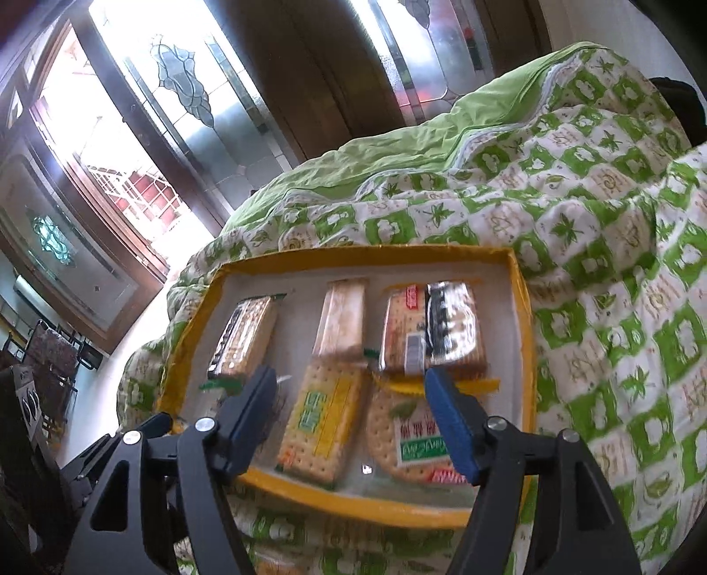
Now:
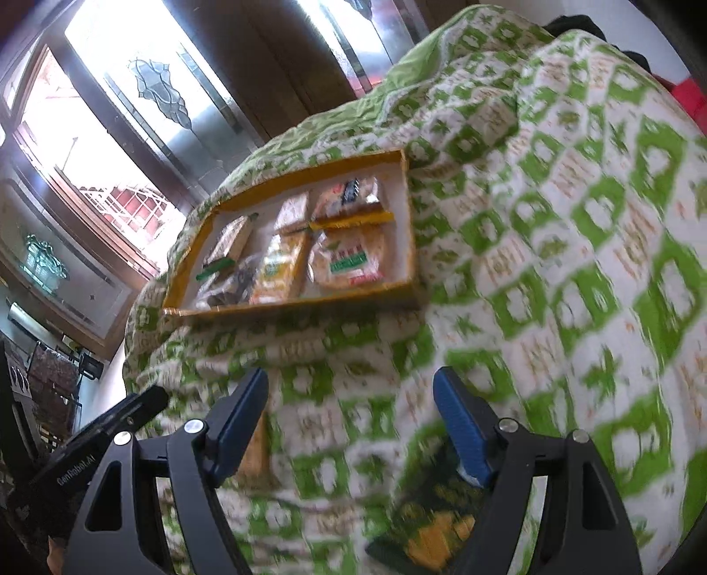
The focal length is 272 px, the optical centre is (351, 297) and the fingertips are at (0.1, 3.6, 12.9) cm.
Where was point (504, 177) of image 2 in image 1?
[632, 340]
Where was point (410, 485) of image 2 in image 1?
out of view
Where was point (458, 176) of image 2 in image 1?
[573, 309]
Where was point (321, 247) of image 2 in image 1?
[386, 405]
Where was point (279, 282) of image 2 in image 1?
[321, 446]
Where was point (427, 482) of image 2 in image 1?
out of view
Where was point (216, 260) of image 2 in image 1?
[229, 375]
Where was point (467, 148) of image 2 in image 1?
[591, 269]
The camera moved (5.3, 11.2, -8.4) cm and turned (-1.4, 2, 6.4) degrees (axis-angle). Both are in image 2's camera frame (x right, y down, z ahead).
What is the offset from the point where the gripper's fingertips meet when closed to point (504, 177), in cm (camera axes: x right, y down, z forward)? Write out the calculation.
In image 1: (632, 340)
Lens distortion: too large to triangulate
Estimated depth ≈ 18.6 cm
Right of the camera ≈ 12.9 cm
Down from the camera ≈ -10.1 cm
Offset = (right, down, depth) - fingertips = (12.9, -10.1, 18.6) - (0.1, 3.6, 12.9) = (12.8, -13.7, 5.7) cm
Is that point where the fingertips would close? no
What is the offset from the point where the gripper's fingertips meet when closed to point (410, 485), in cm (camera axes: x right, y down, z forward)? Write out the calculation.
In image 1: out of view, so can't triangulate
Estimated depth ≈ 13.0 cm
Right of the camera ≈ 3.4 cm
Down from the camera ≈ 11.1 cm
Offset = (right, down, depth) - fingertips = (3.4, 11.1, 13.0) - (0.1, 3.6, 12.9) = (3.3, 7.5, 0.1) cm
Is that point where the fingertips would close? no
